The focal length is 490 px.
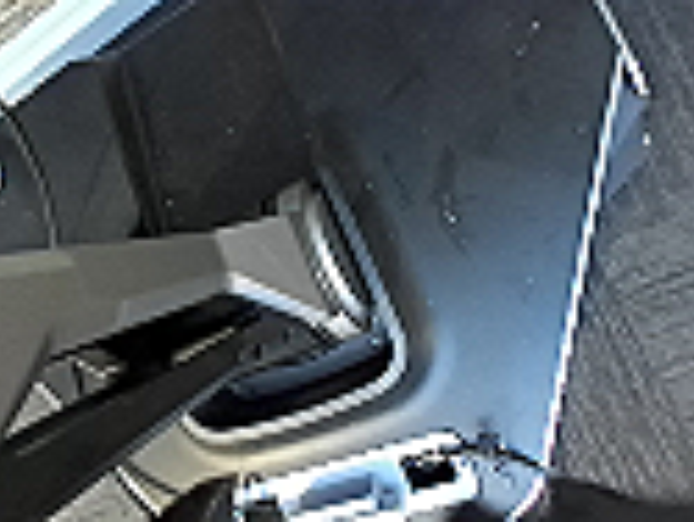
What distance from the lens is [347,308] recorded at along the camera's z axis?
34.6 cm

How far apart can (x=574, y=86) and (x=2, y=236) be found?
1.908ft

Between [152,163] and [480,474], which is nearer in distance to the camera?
[480,474]

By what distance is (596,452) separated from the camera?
2.150 ft

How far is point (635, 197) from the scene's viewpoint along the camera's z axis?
611 mm

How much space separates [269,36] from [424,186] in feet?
0.742

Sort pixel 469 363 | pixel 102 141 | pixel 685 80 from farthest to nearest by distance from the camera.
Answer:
pixel 685 80 → pixel 102 141 → pixel 469 363

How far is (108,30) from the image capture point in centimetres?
72.9

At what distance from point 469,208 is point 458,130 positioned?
0.204 feet

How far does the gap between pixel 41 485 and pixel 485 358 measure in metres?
0.320

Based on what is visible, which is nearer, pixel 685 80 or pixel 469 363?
pixel 469 363

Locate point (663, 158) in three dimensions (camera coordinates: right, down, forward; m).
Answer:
(0.375, -0.122, 0.601)

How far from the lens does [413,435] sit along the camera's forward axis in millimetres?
399

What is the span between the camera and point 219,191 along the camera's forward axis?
1.557 feet

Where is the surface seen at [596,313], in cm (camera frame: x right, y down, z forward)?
(31.6, 6.7, 63.5)

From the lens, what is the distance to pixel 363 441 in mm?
407

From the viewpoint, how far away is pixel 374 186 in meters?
0.406

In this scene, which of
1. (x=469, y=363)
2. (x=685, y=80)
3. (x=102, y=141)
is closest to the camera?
(x=469, y=363)

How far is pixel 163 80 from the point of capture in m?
0.510

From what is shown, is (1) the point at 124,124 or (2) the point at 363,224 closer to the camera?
(2) the point at 363,224

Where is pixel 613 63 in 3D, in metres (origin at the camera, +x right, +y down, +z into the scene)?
(0.191, -0.142, 0.362)

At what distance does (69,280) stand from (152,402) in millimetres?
59

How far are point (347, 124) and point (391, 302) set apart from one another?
154 mm
